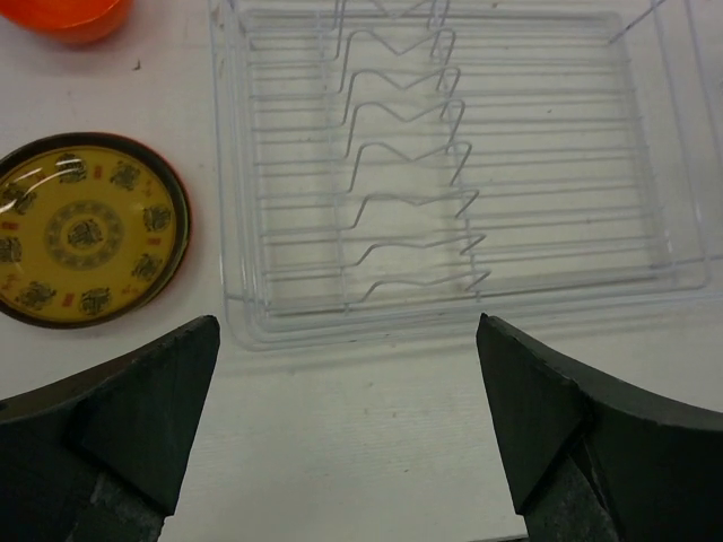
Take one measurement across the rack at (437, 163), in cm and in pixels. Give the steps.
Real span ≈ 45.7 cm
Edges: (222, 175), (690, 153)
Apparent span = √((690 − 222)² + (175 − 153)²) = 469 px
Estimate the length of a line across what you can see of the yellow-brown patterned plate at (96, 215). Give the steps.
Real span ≈ 14.8 cm
Edges: (95, 133), (95, 323)
Apparent span = 323 − 133 = 190 px
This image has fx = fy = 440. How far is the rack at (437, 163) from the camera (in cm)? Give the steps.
Depth = focal length × real span / apparent span = 440 × 45.7 / 469 = 42.9 cm
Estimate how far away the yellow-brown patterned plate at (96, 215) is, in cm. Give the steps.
Depth = focal length × real span / apparent span = 440 × 14.8 / 190 = 34.3 cm
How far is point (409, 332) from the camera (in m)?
0.377
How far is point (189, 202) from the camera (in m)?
0.347
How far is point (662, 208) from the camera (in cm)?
42.8
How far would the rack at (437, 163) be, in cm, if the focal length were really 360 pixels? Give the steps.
Depth = focal length × real span / apparent span = 360 × 45.7 / 469 = 35.1 cm
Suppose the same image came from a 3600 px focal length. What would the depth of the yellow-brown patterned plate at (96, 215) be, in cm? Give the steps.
Depth = focal length × real span / apparent span = 3600 × 14.8 / 190 = 280.4 cm
